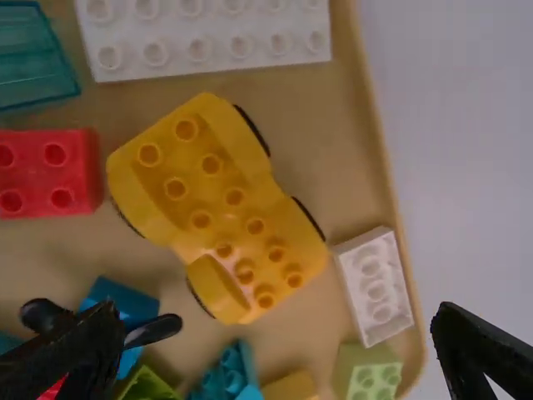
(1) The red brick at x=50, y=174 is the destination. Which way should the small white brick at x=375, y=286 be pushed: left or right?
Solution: Left
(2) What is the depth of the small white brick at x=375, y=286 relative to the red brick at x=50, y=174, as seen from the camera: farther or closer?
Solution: Farther
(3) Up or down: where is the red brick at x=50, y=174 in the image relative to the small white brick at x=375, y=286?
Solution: Up
